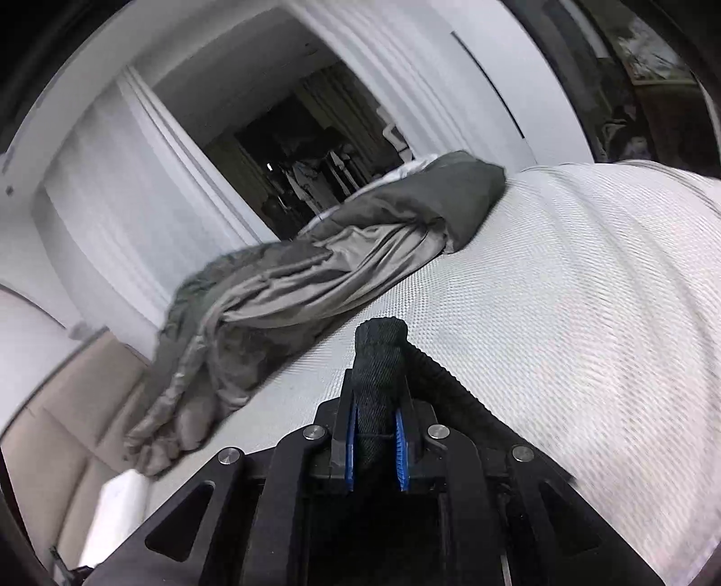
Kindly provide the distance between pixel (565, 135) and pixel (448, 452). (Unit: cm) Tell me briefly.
Straight line: 203.1 cm.
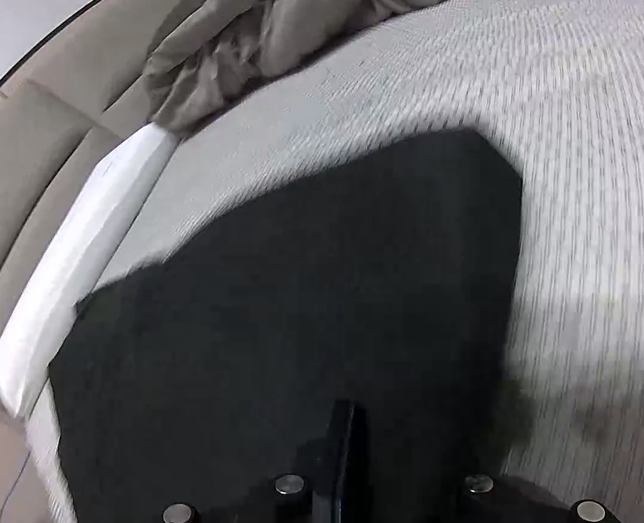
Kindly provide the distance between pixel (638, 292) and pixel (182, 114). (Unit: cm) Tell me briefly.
Straight line: 82.1 cm.
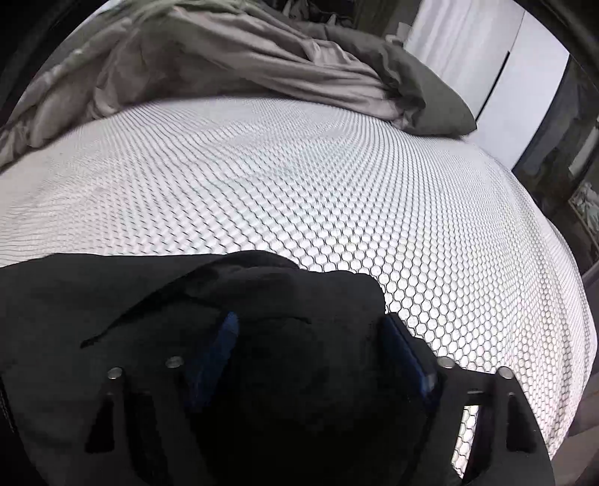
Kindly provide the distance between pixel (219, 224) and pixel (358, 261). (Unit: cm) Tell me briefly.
Straight line: 10.7 cm.
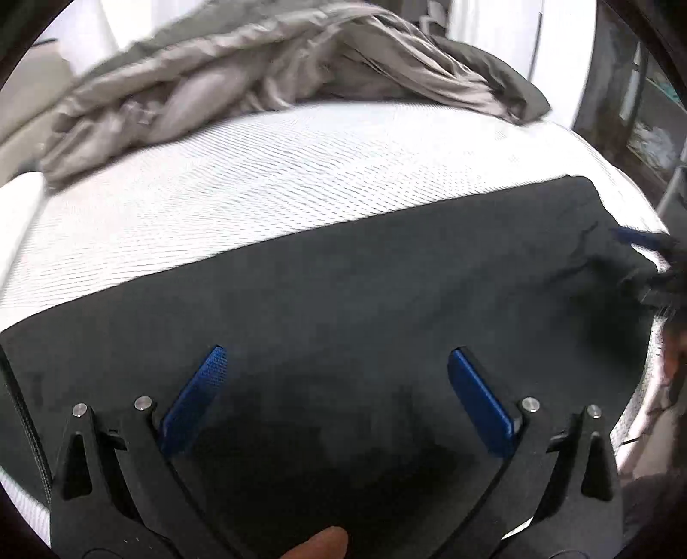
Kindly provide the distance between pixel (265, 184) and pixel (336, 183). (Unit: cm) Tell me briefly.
Straight line: 9.2 cm.
